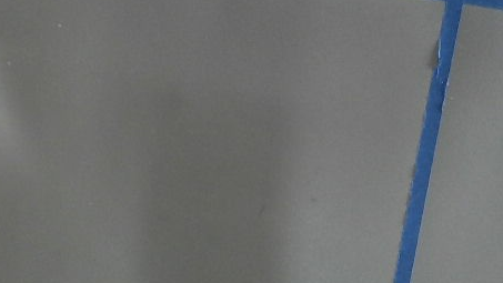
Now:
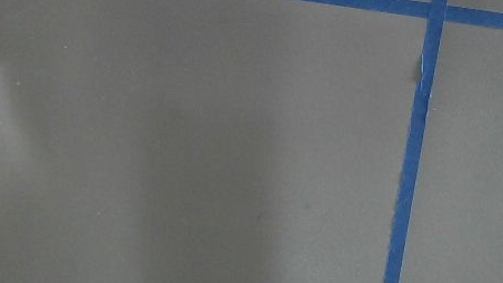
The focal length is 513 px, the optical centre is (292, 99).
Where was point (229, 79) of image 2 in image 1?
[232, 62]
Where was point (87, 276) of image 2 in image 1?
[76, 271]
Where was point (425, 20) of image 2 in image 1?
[443, 2]
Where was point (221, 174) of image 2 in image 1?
[222, 164]
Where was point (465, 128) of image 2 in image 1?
[484, 118]
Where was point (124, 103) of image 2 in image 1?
[121, 86]
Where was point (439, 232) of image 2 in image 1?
[454, 230]
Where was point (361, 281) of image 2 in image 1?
[370, 282]
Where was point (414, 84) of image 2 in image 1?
[430, 71]
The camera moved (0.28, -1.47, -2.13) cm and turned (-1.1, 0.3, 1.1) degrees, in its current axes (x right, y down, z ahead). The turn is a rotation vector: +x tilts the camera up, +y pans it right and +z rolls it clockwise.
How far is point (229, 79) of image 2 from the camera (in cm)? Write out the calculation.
In image 1: (232, 62)
Lens distortion: small
Without the rotation = (232, 62) rotated by (1.1, -0.3, -1.1) degrees = (228, 53)
Shift in y = 53 - 79 = -26 px
Pixels from centre = 53 - 99 = -46 px
Depth = (focal length * move down - pixels from centre * move ahead) / shift = (513 * (-1.47) - (-46) * (-2.13)) / (-26) = (-754.11 - 97.98) / (-26) = -852.09 / (-26) = 32.8 cm
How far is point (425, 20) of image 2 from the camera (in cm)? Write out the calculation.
In image 1: (443, 2)
Lens distortion: small
Without the rotation = (443, 2) rotated by (1.1, -0.3, -1.1) degrees = (439, -11)
Shift in y = -11 - 20 = -31 px
Pixels from centre = -11 - 99 = -110 px
Depth = (focal length * move down - pixels from centre * move ahead) / shift = (513 * (-1.47) - (-110) * (-2.13)) / (-31) = (-754.11 - 234.3) / (-31) = -988.41 / (-31) = 31.9 cm
